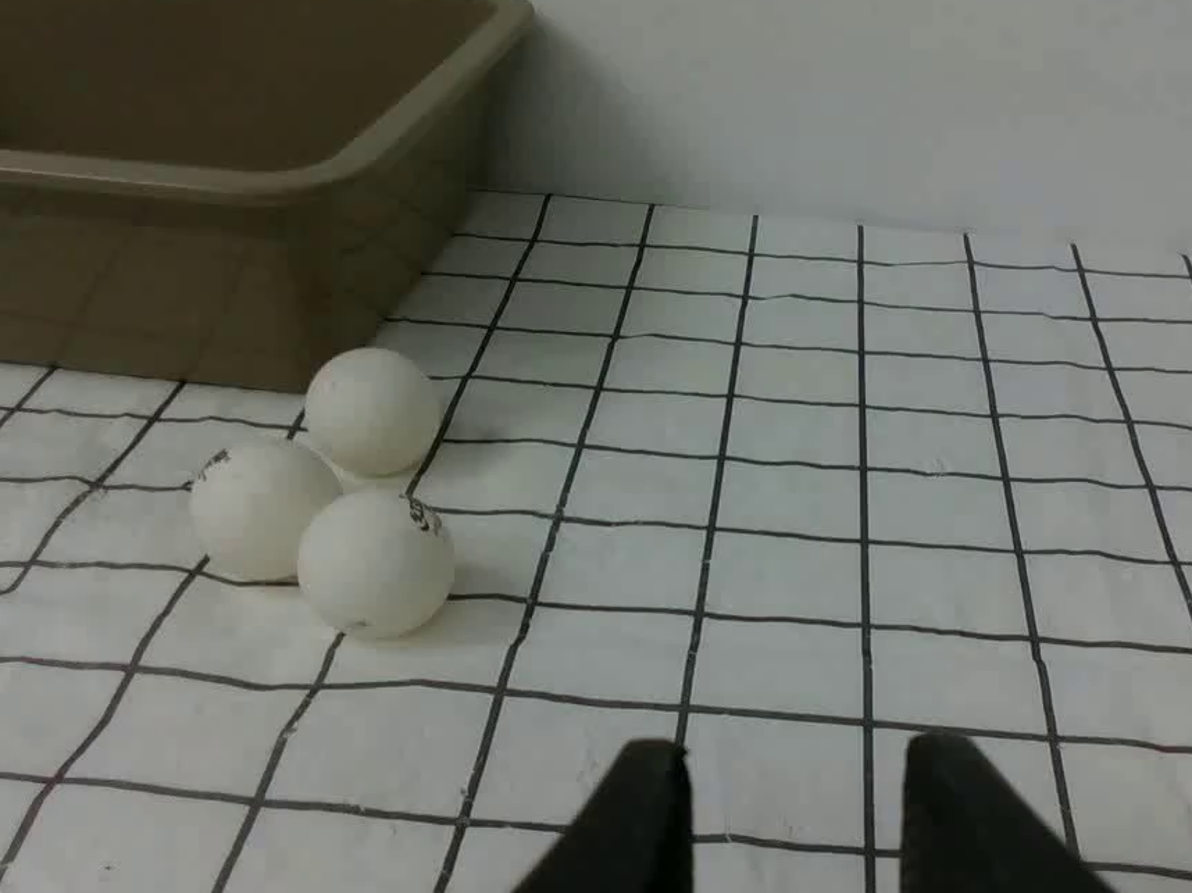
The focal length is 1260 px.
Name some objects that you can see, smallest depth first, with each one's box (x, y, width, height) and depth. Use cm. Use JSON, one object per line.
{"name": "white ball", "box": [299, 489, 157, 150], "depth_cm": 32.4}
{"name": "white ball", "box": [189, 440, 153, 141], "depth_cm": 34.0}
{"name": "white ball", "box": [304, 347, 139, 129], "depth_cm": 38.2}

